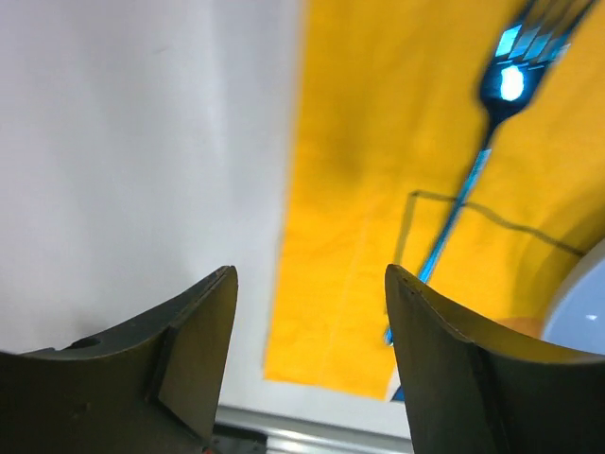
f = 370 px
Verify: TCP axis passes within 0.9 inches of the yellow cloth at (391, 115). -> No.
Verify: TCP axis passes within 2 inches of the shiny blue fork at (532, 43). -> No.
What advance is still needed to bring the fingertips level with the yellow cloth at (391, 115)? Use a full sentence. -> The along-axis distance from the fingertips to the yellow cloth at (391, 115) works out to 2.2 inches.
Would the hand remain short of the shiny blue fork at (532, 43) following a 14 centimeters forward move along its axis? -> No.
